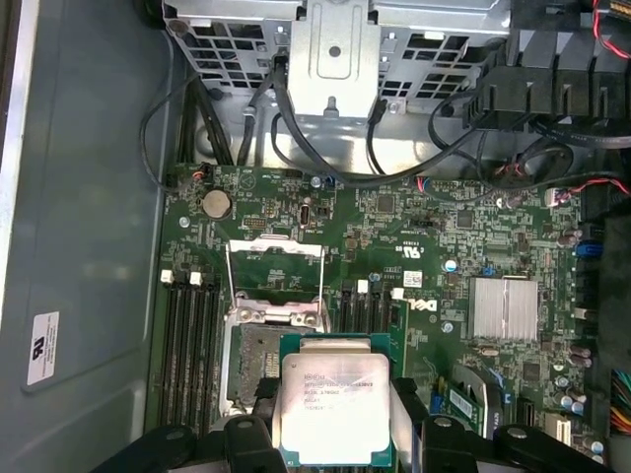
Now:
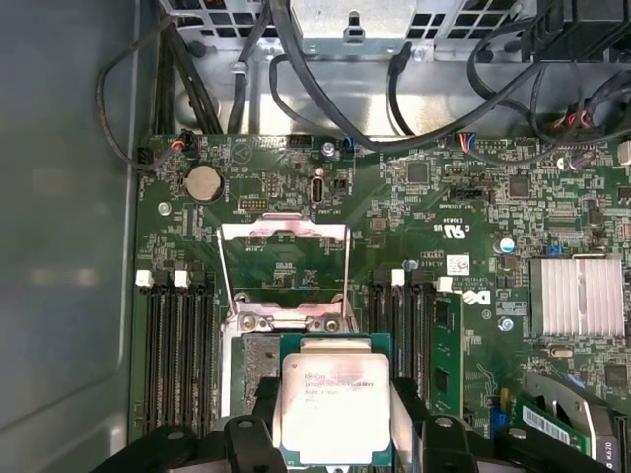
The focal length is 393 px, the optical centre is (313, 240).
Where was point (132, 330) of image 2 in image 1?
[154, 316]
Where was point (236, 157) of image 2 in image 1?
[242, 184]
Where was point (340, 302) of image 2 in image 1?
[317, 302]
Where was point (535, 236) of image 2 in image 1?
[475, 259]
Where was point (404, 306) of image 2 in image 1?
[368, 309]
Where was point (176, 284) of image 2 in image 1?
[191, 282]
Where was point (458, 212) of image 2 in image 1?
[416, 237]
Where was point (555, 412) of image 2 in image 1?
[469, 393]
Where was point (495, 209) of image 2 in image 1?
[445, 236]
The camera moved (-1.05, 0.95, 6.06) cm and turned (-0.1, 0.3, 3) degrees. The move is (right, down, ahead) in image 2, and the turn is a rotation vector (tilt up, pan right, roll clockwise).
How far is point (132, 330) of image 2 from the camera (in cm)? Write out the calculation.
Match in image 1: (154, 316)
Lens distortion: small
With the camera's turn undone = (154, 316) rotated by (0.1, -0.3, -3) degrees = (156, 324)
Parallax in x = 156 - 132 = 24 px
Pixels from centre = 156 - 313 = -157 px
Depth = (focal length × move right - pixels from centre × move ahead) / parallax = (393 × (-1.05) - (-157) × 6.06) / 24 = (-412.65 - (-951.42)) / 24 = 538.77 / 24 = 22.4 cm
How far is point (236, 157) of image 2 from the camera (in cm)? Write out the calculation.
Match in image 1: (242, 184)
Lens distortion: small
With the camera's turn undone = (242, 184) rotated by (0.1, -0.3, -3) degrees = (237, 187)
Parallax in y = 187 - 157 = 30 px
Pixels from centre = 187 - 240 = -53 px
Depth = (focal length × move down - pixels from centre × move ahead) / parallax = (393 × 0.95 - (-53) × 6.06) / 30 = (373.35 - (-321.18)) / 30 = 694.53 / 30 = 23.2 cm
